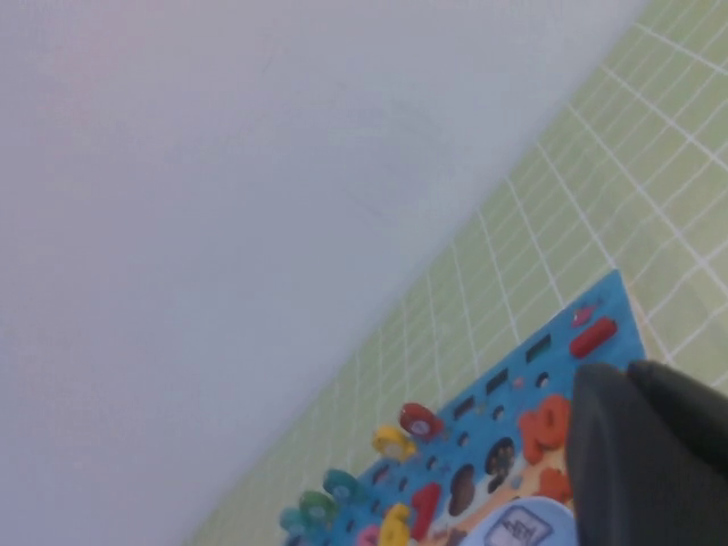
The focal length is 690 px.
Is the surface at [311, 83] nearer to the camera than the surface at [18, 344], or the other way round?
the surface at [311, 83]
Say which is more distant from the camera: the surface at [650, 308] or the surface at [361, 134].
the surface at [361, 134]
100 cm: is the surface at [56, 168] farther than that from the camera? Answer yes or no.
no
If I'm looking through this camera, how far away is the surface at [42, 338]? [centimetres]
84.6 cm
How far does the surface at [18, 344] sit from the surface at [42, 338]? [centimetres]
3.2 cm
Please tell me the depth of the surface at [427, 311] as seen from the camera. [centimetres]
74.8 cm
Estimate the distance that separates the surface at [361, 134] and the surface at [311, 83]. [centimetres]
7.4 cm
